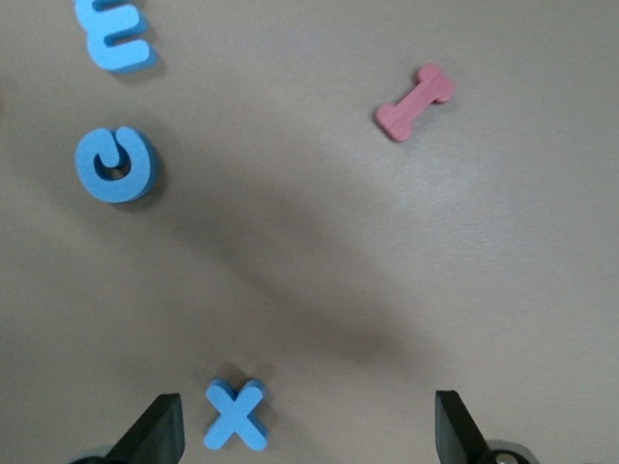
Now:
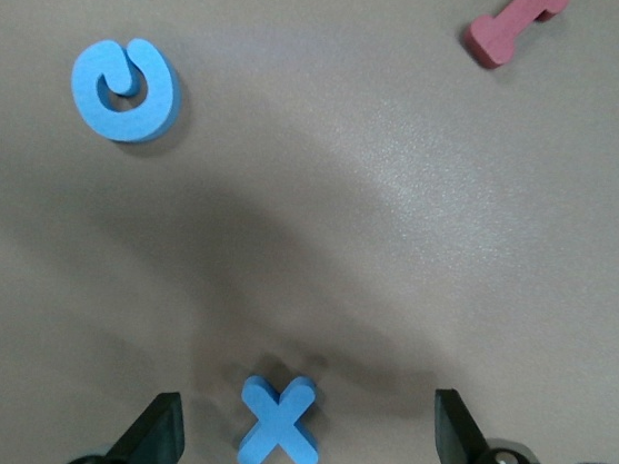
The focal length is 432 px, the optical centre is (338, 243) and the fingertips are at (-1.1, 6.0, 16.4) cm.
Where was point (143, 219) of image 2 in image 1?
[131, 259]
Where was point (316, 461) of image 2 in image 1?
[265, 445]
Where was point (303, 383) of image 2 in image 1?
[254, 385]
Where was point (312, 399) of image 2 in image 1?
[260, 397]
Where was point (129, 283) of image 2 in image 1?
[121, 306]
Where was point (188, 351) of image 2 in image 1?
[165, 359]
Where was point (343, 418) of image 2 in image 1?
[288, 412]
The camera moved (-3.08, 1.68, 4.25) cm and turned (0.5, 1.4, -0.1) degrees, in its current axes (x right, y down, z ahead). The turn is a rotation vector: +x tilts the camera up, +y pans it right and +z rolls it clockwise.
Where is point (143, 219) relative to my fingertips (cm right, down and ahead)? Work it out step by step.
In image 1: (131, 259)
Lens distortion: small
With the camera's turn undone = (131, 259) rotated by (-0.5, -1.4, 0.1) degrees = (118, 263)
Disparity in y = 263 - 219 = 44 px
Pixels from centre = 263 - 243 = 20 px
Depth = (focal length * move down - pixels from centre * move ahead) / disparity = (432 * 1.68 - 20 * 4.25) / 44 = (725.76 - 85) / 44 = 640.76 / 44 = 14.6 cm
Right of the camera = (x - centre x) * depth / focal length = (143 - 338) * 14.6 / 432 = -6.6 cm
Down from the camera = (y - centre y) * depth / focal length = (219 - 243) * 14.6 / 432 = -0.8 cm
Offset = (right, down, depth) - fingertips = (-6.6, -0.8, 14.6) - (-1.1, 6.0, 16.4) = (-5.5, -6.8, -1.8) cm
Between the fingers? no
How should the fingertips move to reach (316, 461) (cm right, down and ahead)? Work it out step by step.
In image 1: (265, 445)
Lens distortion: small
With the camera's turn undone = (265, 445) rotated by (-0.5, -1.4, 0.1) degrees = (253, 450)
Disparity in x = 253 - 316 = -63 px
Pixels from centre = 253 - 338 = -85 px
Depth = (focal length * move right - pixels from centre * move ahead) / disparity = (432 * (-3.08) - (-85) * 4.25) / (-63) = (-1330.56 - (-361.25)) / (-63) = -969.31 / (-63) = 15.4 cm
Right of the camera = (x - centre x) * depth / focal length = (316 - 338) * 15.4 / 432 = -0.8 cm
Down from the camera = (y - centre y) * depth / focal length = (461 - 243) * 15.4 / 432 = 7.8 cm
Offset = (right, down, depth) - fingertips = (-0.8, 7.8, 15.4) - (-1.1, 6.0, 16.4) = (0.3, 1.8, -1.0) cm
Between the fingers? maybe
